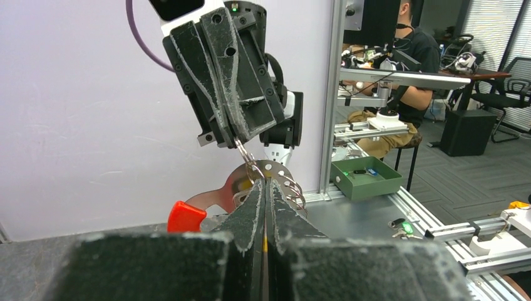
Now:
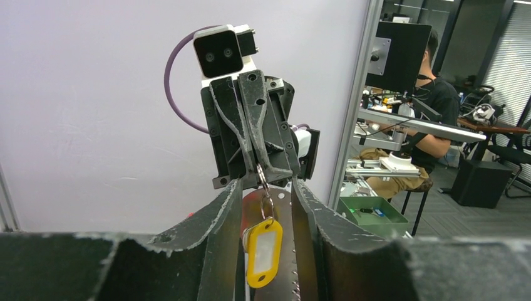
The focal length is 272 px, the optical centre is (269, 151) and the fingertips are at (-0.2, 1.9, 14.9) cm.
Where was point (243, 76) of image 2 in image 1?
[207, 18]
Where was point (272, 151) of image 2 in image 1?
[252, 105]
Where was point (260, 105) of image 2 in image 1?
[230, 56]
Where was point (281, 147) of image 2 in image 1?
[261, 97]
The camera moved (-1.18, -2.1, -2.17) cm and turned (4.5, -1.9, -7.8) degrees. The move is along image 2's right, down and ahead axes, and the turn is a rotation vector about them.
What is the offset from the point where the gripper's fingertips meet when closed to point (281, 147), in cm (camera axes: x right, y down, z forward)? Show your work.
Same point in image 1: (261, 97)
Lens distortion: small
Corrected for the turn = (261, 97) rotated by (-4.5, 1.9, 7.8) degrees = (276, 119)
Disparity in y = 119 - 147 = -28 px
Pixels from centre = 119 - 151 = -32 px
Depth = (focal length × move down - pixels from centre × move ahead) / disparity = (272 × (-2.1) - (-32) × (-2.17)) / (-28) = (-571.2 - 69.44) / (-28) = -640.64 / (-28) = 22.9 cm
Right of the camera = (x - centre x) × depth / focal length = (281 - 269) × 22.9 / 272 = 1.0 cm
Down from the camera = (y - centre y) × depth / focal length = (147 - 151) × 22.9 / 272 = -0.3 cm
From the fingertips = (right, down, depth) - fingertips = (1.0, -0.3, 22.9) - (-0.2, 1.9, 14.9) = (1.2, -2.2, 8.0) cm
Between the fingers? no
